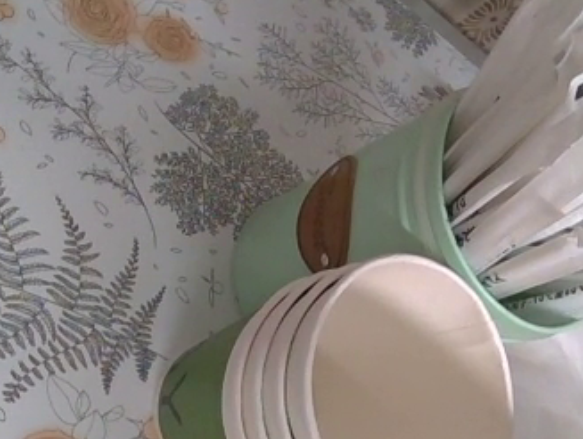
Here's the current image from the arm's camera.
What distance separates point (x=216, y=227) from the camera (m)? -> 0.379
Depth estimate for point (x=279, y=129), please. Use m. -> 0.421
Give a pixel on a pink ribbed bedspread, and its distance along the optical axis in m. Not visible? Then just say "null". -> null
